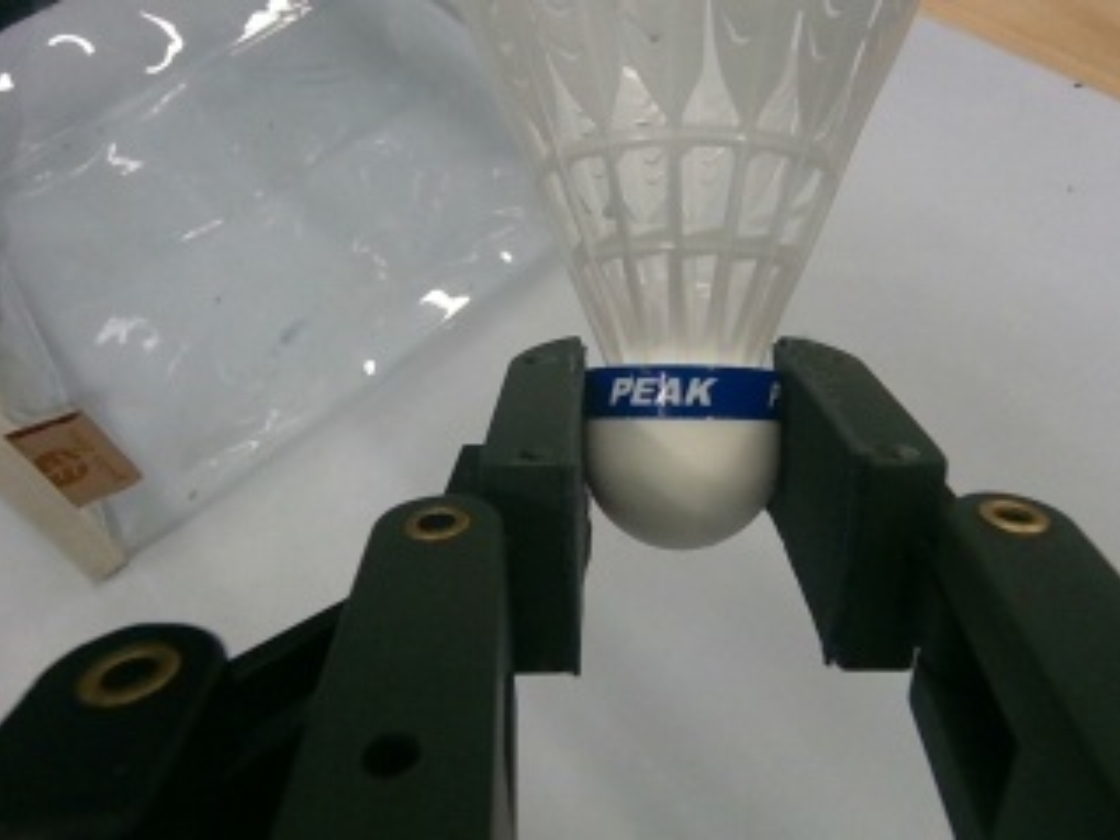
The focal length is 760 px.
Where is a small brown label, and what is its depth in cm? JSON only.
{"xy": [68, 446], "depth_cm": 19.4}
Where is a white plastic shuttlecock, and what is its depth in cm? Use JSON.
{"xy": [684, 103], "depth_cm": 9.1}
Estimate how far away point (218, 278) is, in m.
0.28
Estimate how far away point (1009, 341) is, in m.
0.24
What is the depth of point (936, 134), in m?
0.28
